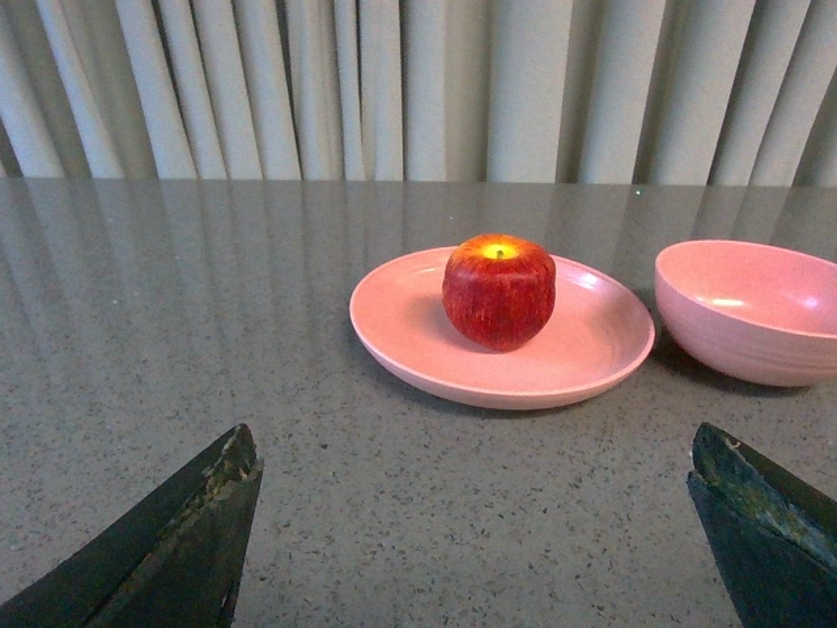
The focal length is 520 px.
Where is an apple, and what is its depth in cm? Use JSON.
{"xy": [498, 284], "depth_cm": 30.3}
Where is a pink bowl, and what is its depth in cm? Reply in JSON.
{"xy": [739, 319], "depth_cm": 26.8}
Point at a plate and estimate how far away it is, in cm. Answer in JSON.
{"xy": [597, 339], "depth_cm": 34.8}
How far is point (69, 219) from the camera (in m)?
0.564
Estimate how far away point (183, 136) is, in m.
0.686
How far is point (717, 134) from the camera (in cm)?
69.2
